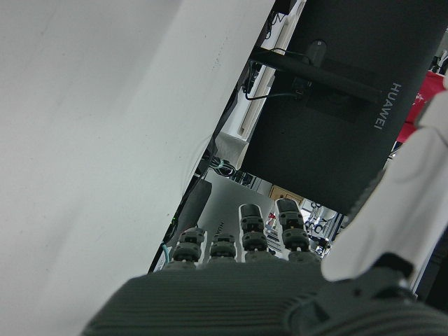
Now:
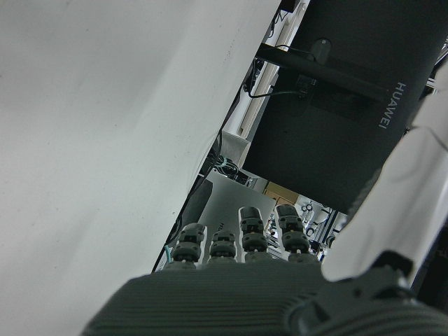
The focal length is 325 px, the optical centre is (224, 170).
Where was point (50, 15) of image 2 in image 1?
[25, 45]
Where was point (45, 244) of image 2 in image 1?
[34, 249]
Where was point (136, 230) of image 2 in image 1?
[129, 233]
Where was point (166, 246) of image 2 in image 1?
[163, 246]
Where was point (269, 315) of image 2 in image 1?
on the gripper
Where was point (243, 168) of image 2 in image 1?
[241, 169]
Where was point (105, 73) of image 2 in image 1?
[85, 91]
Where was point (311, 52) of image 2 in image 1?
[306, 54]
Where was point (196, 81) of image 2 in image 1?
[183, 90]
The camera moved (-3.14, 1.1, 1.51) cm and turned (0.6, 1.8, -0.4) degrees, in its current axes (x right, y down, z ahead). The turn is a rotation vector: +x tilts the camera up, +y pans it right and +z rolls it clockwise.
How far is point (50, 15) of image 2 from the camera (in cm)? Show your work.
In image 1: (25, 45)
Lens distortion: small
With the camera's turn undone = (25, 45) rotated by (-0.6, -1.8, 0.4) degrees = (12, 45)
Disparity in x = 12 − 50 = -38 px
Pixels from centre = 12 − 224 = -212 px
Depth = (focal length × move right − pixels from centre × move ahead) ÷ disparity = (325 × (-3.14) − (-212) × 1.51) ÷ (-38) = (-1020.5 − (-320.12)) ÷ (-38) = -700.38 ÷ (-38) = 18.4 cm
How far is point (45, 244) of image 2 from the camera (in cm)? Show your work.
In image 1: (34, 249)
Lens distortion: small
With the camera's turn undone = (34, 249) rotated by (-0.6, -1.8, 0.4) degrees = (19, 253)
Disparity in x = 19 − 45 = -26 px
Pixels from centre = 19 − 224 = -205 px
Depth = (focal length × move right − pixels from centre × move ahead) ÷ disparity = (325 × (-3.14) − (-205) × 1.51) ÷ (-26) = (-1020.5 − (-309.55)) ÷ (-26) = -710.95 ÷ (-26) = 27.3 cm
